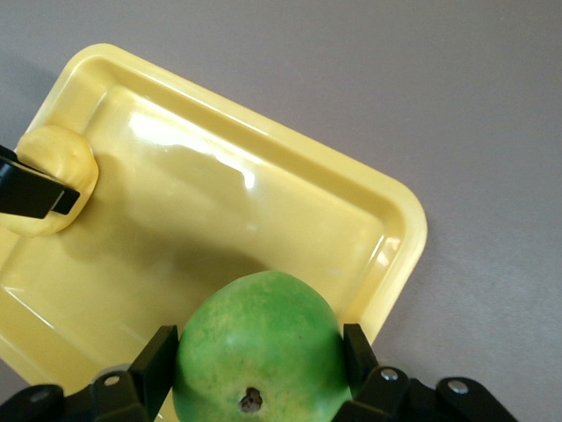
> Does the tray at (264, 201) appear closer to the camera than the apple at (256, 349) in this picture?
No.
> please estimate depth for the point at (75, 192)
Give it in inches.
It's about 10.4 inches away.
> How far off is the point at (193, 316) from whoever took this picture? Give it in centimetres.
14.4 centimetres.
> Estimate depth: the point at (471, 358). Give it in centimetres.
I'd estimate 22.6 centimetres.
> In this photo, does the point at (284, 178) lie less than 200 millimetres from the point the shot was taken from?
No.
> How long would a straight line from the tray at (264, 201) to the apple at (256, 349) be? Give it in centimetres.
~15.3 centimetres
